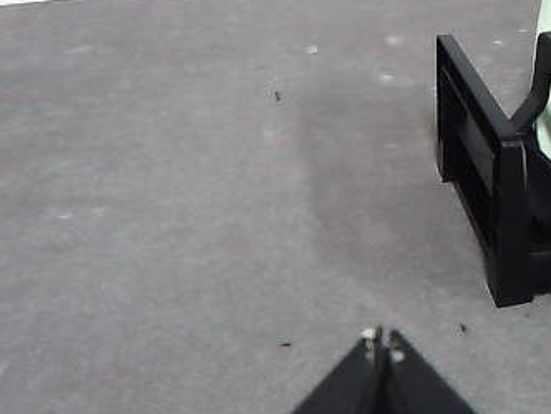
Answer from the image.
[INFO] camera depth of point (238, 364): 30.4 centimeters.
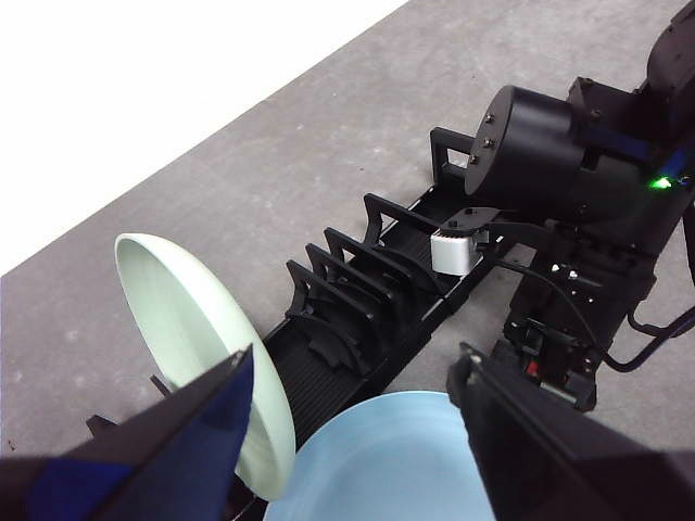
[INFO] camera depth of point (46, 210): 65.7 centimeters.
